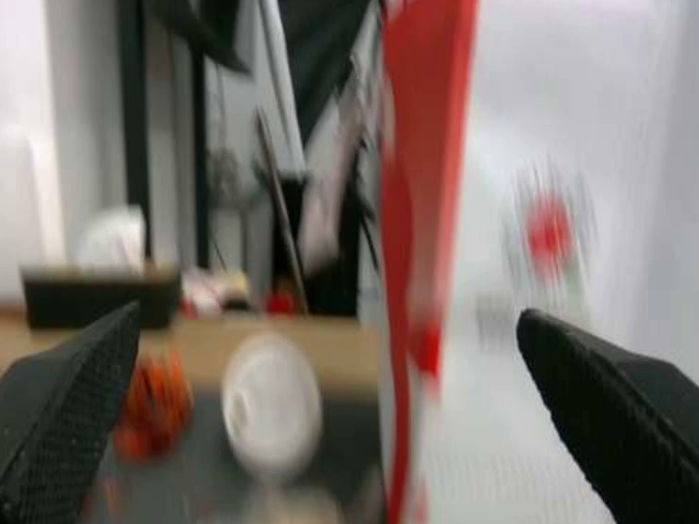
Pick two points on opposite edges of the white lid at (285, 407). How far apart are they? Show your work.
Real span: about 9.0 cm
Opposite edges: (222, 407), (321, 407)
Span in pixels = 321 - 222 = 99 px
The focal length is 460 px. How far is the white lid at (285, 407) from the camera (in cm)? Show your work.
Depth = focal length * real span / span in pixels = 460 * 9.0 / 99 = 41.8 cm
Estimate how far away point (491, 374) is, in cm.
22.2
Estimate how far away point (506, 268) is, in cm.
21.3
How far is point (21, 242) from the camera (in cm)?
78.2
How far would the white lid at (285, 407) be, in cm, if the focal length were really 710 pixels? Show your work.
Depth = focal length * real span / span in pixels = 710 * 9.0 / 99 = 64.5 cm
